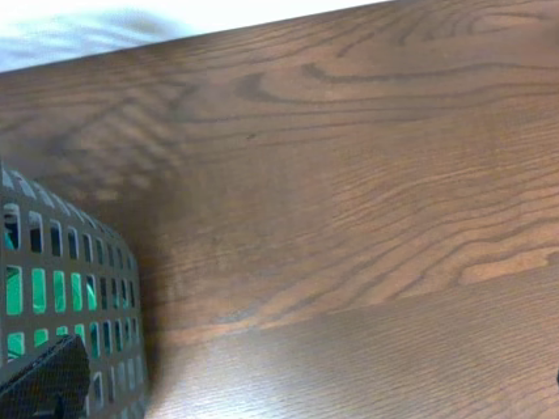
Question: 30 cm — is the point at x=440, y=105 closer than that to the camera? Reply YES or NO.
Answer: NO.

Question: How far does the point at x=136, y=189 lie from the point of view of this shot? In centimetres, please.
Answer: Around 50.1 cm.

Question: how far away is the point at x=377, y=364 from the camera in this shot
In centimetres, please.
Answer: Around 43.4 cm.

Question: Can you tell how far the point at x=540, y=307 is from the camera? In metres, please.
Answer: Around 0.426 m.

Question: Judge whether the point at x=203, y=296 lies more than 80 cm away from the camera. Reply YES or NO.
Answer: NO.

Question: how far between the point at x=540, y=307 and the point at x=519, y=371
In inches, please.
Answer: Around 2.8 in.

